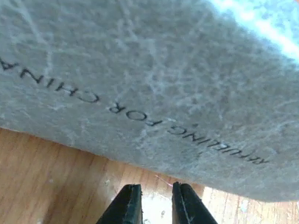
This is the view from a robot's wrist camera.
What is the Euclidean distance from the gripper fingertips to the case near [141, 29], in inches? 2.8
